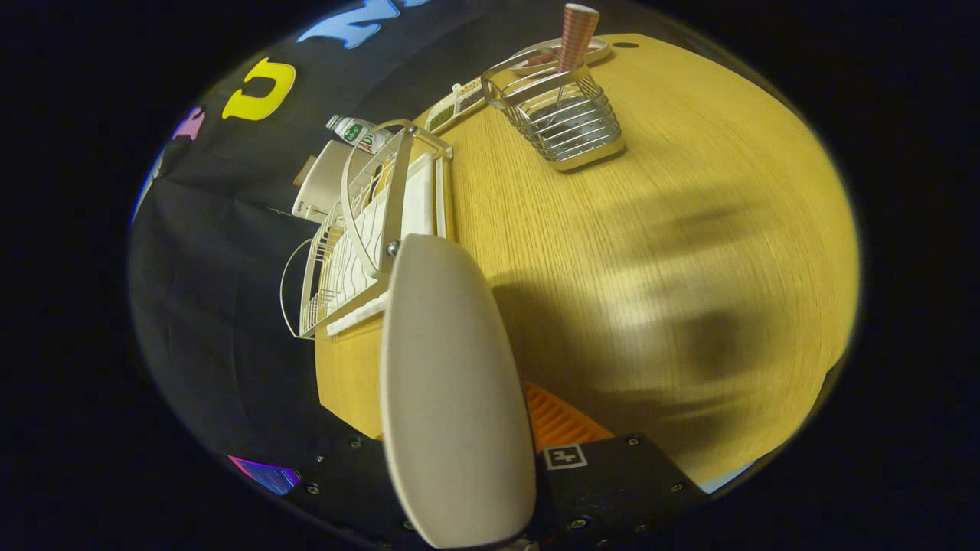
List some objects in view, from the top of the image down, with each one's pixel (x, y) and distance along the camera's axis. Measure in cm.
- white bottle: [349, 129], 30.8 cm
- white dish rack: [398, 193], 19.6 cm

